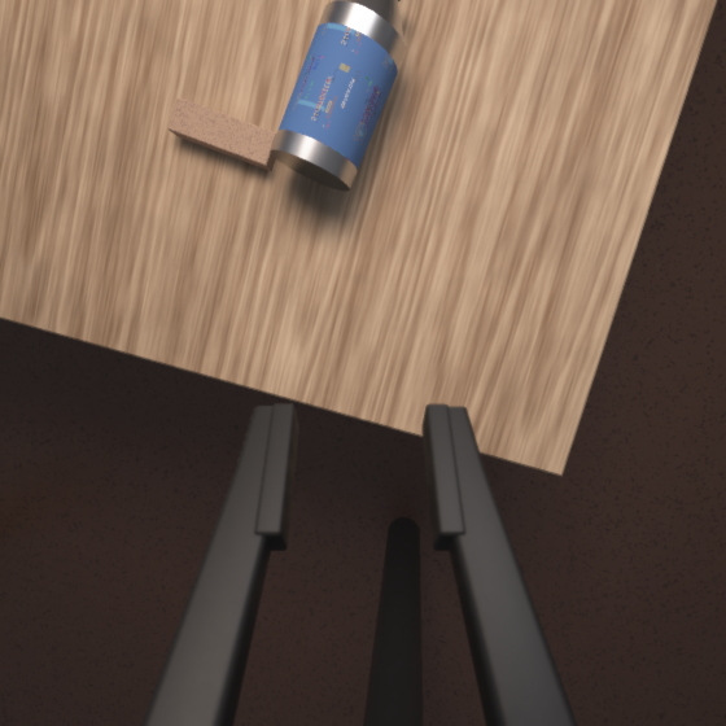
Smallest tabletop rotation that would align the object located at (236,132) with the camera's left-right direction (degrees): 21 degrees
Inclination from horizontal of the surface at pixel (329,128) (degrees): 21 degrees
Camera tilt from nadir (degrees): 9 degrees
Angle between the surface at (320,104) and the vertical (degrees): 90 degrees
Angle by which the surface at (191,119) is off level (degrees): 0 degrees
